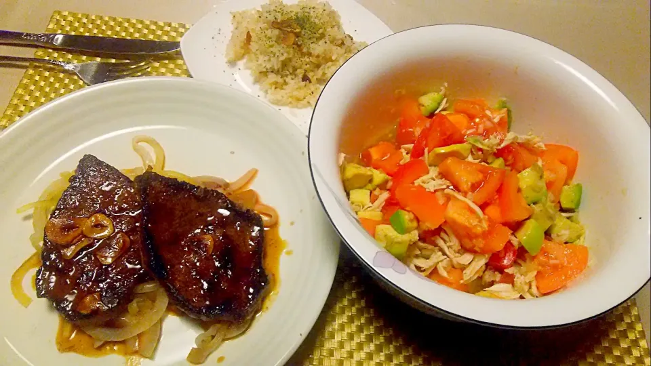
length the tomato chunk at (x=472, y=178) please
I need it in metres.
0.042

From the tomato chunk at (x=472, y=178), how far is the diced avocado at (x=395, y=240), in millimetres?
69

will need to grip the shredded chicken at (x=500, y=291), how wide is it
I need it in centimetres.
1.0

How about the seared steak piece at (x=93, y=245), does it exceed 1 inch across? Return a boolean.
true

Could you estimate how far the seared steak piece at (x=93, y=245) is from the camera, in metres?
0.437

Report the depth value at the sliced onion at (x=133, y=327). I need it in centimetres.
43.0

